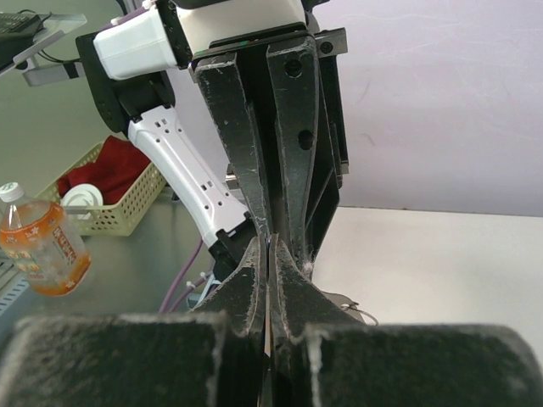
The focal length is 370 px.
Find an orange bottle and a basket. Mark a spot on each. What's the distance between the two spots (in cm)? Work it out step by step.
Orange bottle: pixel (40, 241), depth ~ 55.6 cm
Basket: pixel (112, 220), depth ~ 71.2 cm
Gap across the image ~ 5.1 cm
Depth gap = 71.2 - 55.6 = 15.6 cm
Total distance = sqrt(gap across the image**2 + depth gap**2) = sqrt(5.1**2 + 15.6**2) = 16.4 cm
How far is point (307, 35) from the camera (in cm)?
15.9
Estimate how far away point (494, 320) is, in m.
0.49
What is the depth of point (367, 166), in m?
0.73
